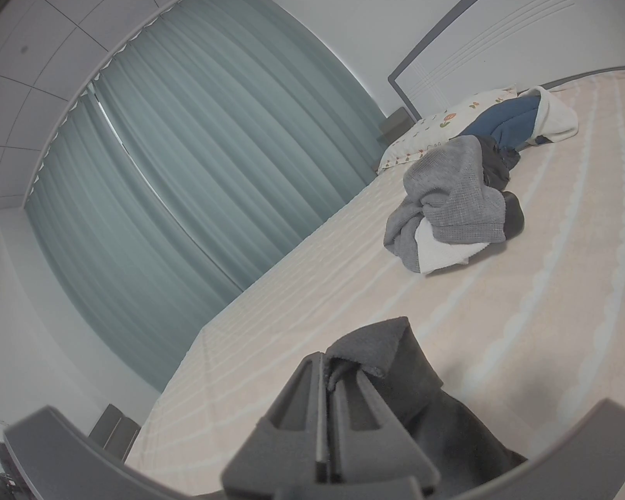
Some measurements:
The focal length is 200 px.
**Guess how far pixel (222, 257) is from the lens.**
Pixel (222, 257) sits about 1.37 m away.

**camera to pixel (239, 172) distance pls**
Close to 1.27 m.

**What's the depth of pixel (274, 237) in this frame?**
1.39 m.

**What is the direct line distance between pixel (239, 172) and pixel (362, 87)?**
I get 1.13 m.

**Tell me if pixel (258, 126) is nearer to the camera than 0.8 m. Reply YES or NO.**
NO.

